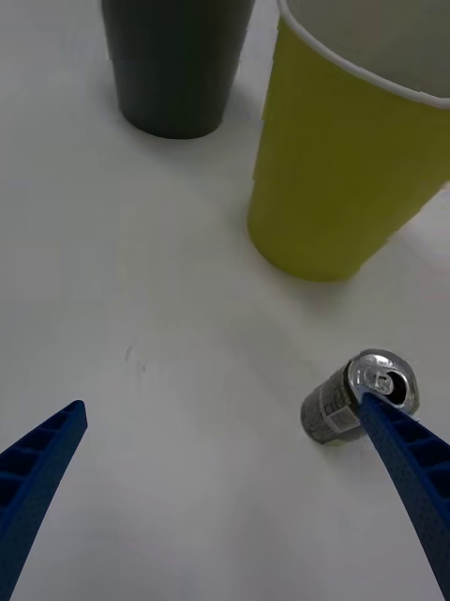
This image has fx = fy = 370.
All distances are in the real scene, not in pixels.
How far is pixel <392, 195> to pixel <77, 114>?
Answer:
Taking depth into account, pixel <392, 195> and pixel <77, 114> are 43.1 cm apart.
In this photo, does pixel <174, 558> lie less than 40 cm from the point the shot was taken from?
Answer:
Yes.
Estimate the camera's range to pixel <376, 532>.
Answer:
Measured from the camera, pixel <376, 532> is 29.3 cm away.
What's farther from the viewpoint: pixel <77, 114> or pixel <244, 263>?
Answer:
Comparing pixel <244, 263> and pixel <77, 114>, the more distant object is pixel <77, 114>.
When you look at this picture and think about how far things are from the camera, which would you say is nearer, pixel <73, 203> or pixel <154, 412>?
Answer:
From the camera's viewpoint, the closer of pixel <73, 203> and pixel <154, 412> is pixel <154, 412>.
